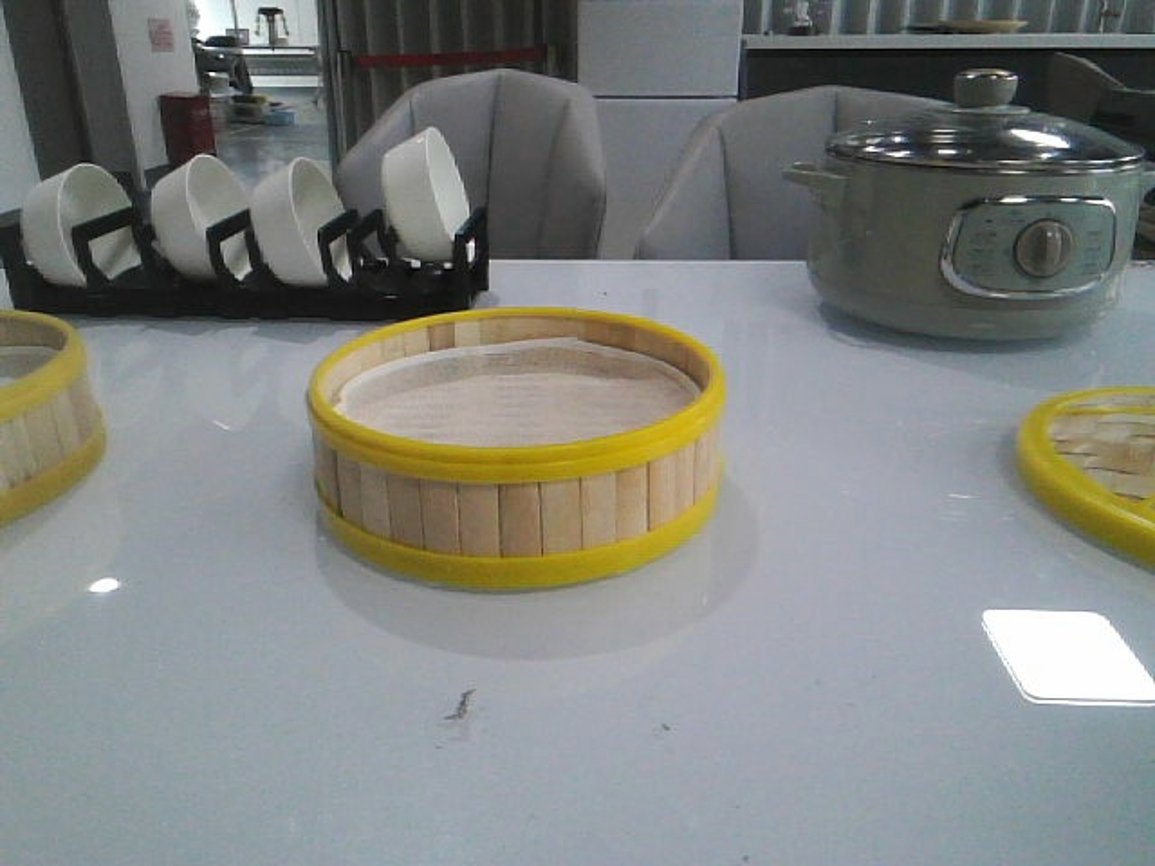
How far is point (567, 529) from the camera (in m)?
0.393
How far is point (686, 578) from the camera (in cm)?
41.6
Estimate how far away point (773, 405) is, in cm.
60.2
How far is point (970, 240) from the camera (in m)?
0.635
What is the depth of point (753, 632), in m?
0.380
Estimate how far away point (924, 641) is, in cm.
37.1
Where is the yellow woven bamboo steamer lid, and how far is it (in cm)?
(1090, 453), 47.1 cm
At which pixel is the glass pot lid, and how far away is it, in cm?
(986, 123), 69.8 cm
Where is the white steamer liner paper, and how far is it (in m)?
(511, 392), 0.546 m
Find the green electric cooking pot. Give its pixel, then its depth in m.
(1031, 249), 0.624 m
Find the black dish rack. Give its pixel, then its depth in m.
(360, 285), 0.754 m
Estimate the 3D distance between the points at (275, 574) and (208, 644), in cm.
5.5
